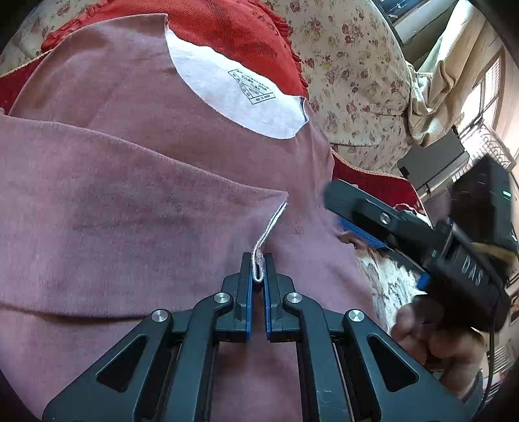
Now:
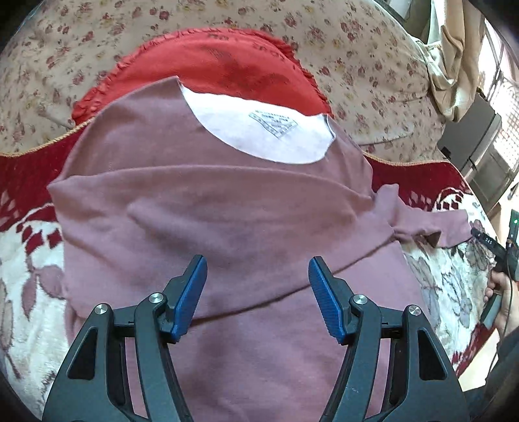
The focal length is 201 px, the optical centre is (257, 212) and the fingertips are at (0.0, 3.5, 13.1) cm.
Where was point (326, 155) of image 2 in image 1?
[296, 136]
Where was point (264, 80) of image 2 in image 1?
[252, 47]
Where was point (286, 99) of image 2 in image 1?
[269, 71]
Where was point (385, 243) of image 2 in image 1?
[340, 244]
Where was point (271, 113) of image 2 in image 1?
[252, 78]
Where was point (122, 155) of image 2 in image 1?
[75, 83]
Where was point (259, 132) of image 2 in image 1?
[234, 92]
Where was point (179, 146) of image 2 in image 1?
[142, 84]
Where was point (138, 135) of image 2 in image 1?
[101, 64]
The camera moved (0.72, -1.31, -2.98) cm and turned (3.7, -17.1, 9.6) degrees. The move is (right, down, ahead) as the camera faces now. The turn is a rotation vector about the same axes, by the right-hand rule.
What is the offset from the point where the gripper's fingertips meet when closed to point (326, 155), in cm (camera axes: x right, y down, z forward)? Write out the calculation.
Same point in image 1: (296, 136)
Lens distortion: too large to triangulate
Depth by eye: about 21.9 cm
Right of the camera: about 8.1 cm
Down from the camera: about -6.7 cm
From the fingertips = (right, down, depth) - fingertips = (8.1, -6.7, 21.9) - (0.0, 3.5, 13.1) = (8.1, -10.2, 8.8) cm
Between the fingers? no
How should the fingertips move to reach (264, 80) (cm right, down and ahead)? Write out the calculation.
Same point in image 1: (252, 47)
Lens distortion: too large to triangulate
Depth by eye: about 20.5 cm
Right of the camera: about 0.9 cm
Down from the camera: about -15.9 cm
From the fingertips = (right, down, depth) - fingertips = (0.9, -15.9, 20.5) - (0.0, 3.5, 13.1) = (0.9, -19.4, 7.4) cm
Between the fingers? no
